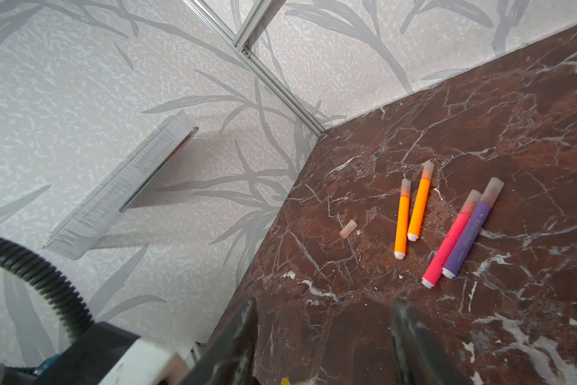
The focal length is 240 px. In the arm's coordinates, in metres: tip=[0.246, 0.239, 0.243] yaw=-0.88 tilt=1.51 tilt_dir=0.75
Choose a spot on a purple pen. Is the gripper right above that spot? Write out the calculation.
Purple pen: pixel (470, 232)
Where the gripper would land: below the picture
Error right in the picture ~ 0.049 m
Error up in the picture ~ 0.159 m
Picture right, in the arm's axes = (cos(yaw), sin(yaw)) = (cos(-0.88), sin(-0.88)) = (0.637, -0.771)
Picture up, in the arm's axes = (-sin(yaw), cos(yaw)) = (0.771, 0.637)
Move = error right * picture right + error up * picture up = 0.049 * (0.637, -0.771) + 0.159 * (0.771, 0.637) = (0.154, 0.064) m
Goal = tip + move = (0.246, 0.239) + (0.154, 0.064) = (0.400, 0.303) m
Length of the move = sqrt(0.154**2 + 0.064**2) = 0.167 m
Lined up (within 0.02 m)? 0.167 >= 0.02, so no
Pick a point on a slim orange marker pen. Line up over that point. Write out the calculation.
Slim orange marker pen: pixel (402, 221)
Where the gripper would land: below the picture
Error right in the picture ~ -0.023 m
Error up in the picture ~ 0.229 m
Picture right, in the arm's axes = (cos(yaw), sin(yaw)) = (cos(-0.88), sin(-0.88)) = (0.637, -0.771)
Picture up, in the arm's axes = (-sin(yaw), cos(yaw)) = (0.771, 0.637)
Move = error right * picture right + error up * picture up = -0.023 * (0.637, -0.771) + 0.229 * (0.771, 0.637) = (0.162, 0.164) m
Goal = tip + move = (0.246, 0.239) + (0.162, 0.164) = (0.408, 0.403) m
Length of the move = sqrt(0.162**2 + 0.164**2) = 0.231 m
Lined up to begin with (within 0.02 m)? 0.231 >= 0.02, so no
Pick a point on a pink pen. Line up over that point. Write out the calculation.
Pink pen: pixel (450, 240)
Where the gripper would land: below the picture
Error right in the picture ~ 0.024 m
Error up in the picture ~ 0.163 m
Picture right, in the arm's axes = (cos(yaw), sin(yaw)) = (cos(-0.88), sin(-0.88)) = (0.637, -0.771)
Picture up, in the arm's axes = (-sin(yaw), cos(yaw)) = (0.771, 0.637)
Move = error right * picture right + error up * picture up = 0.024 * (0.637, -0.771) + 0.163 * (0.771, 0.637) = (0.141, 0.085) m
Goal = tip + move = (0.246, 0.239) + (0.141, 0.085) = (0.387, 0.324) m
Length of the move = sqrt(0.141**2 + 0.085**2) = 0.165 m
Lined up to begin with (within 0.02 m)? 0.165 >= 0.02, so no
